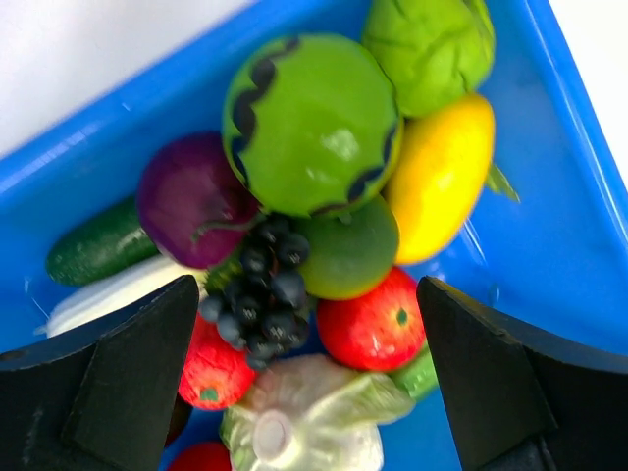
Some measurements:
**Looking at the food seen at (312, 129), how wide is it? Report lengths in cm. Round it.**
7 cm

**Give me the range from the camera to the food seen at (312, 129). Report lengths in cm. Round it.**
15 cm

